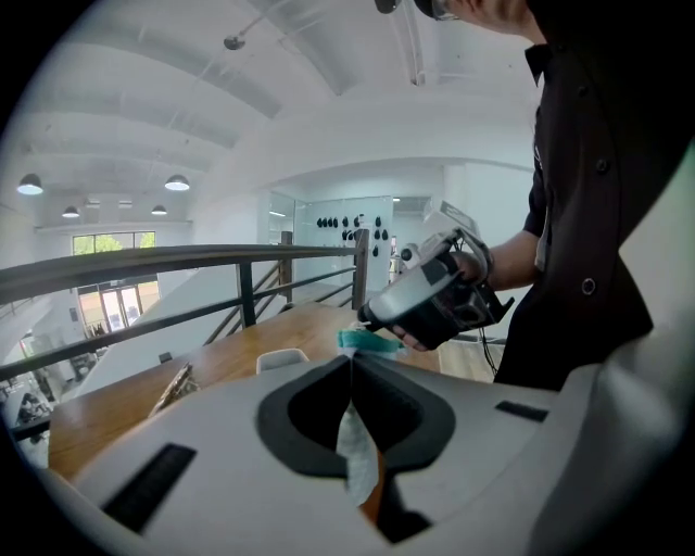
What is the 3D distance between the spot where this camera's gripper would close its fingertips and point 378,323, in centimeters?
2.4

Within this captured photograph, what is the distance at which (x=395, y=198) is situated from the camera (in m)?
3.689

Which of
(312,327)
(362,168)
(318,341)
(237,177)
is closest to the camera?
(318,341)

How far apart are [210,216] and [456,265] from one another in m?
5.674

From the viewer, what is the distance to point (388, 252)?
12.899 feet

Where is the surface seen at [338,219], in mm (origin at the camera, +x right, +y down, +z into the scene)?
(-287, -1500, 4277)

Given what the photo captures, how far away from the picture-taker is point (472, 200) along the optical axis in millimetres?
1502

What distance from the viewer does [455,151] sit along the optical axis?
144.7 cm

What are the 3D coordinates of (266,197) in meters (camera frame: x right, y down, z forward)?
(-1.844, -1.756, 3.232)

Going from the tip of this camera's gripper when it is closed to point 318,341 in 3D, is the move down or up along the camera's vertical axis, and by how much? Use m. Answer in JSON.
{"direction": "down", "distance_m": 0.152}

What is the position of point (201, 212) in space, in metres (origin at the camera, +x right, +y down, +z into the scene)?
(-4.621, -1.978, 3.893)

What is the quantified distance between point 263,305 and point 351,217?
3.017 metres

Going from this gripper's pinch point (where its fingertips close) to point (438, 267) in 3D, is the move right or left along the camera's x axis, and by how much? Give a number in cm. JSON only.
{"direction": "right", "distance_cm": 6.9}

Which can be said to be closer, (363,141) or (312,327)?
(312,327)

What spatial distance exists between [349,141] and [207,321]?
301.8 cm

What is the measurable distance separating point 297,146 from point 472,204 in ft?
8.997

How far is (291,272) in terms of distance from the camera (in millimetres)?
2840

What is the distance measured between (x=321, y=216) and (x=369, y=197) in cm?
143.7

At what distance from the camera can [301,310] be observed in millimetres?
719

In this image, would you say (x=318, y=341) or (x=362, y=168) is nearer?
(x=318, y=341)

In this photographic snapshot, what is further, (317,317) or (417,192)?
(417,192)

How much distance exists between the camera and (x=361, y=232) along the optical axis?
2097mm

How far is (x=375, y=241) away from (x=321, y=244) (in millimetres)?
1522

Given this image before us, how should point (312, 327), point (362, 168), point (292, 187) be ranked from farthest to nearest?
point (292, 187)
point (362, 168)
point (312, 327)

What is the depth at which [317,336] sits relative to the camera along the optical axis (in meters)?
0.510

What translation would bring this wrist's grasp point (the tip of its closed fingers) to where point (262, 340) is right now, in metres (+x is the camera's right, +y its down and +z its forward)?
(-0.274, 0.147, 0.337)

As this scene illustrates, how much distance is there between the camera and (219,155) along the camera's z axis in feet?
10.158
